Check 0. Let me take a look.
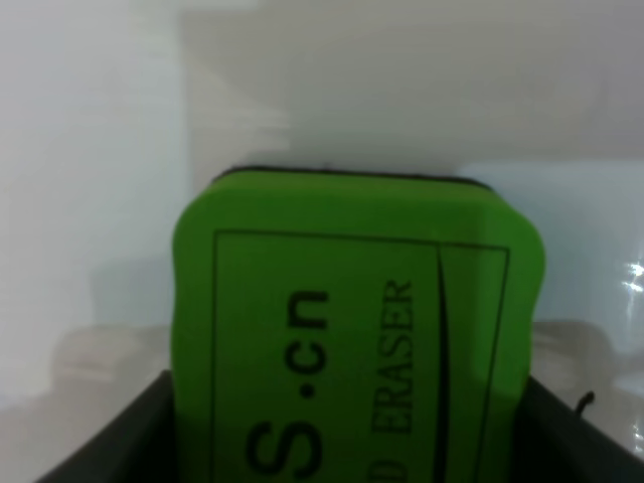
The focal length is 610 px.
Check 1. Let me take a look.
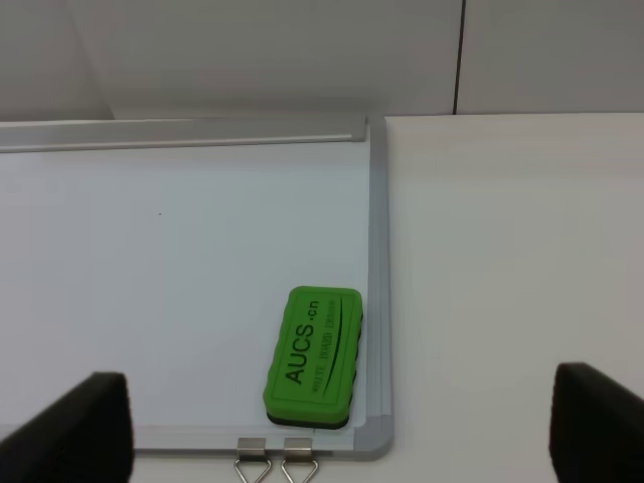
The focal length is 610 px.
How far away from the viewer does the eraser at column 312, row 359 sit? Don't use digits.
forty-two centimetres

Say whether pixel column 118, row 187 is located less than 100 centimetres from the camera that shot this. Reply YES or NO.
YES

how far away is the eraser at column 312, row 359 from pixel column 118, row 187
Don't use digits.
twenty-nine centimetres

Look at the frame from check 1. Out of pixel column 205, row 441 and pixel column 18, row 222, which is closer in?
pixel column 205, row 441

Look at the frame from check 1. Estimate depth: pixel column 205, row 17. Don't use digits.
fifty-nine centimetres

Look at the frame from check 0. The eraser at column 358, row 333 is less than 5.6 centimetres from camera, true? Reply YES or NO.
NO

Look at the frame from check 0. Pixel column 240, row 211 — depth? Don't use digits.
nine centimetres

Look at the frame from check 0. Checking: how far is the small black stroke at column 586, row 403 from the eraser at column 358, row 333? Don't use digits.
six centimetres

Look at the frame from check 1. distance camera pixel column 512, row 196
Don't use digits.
fifty-four centimetres

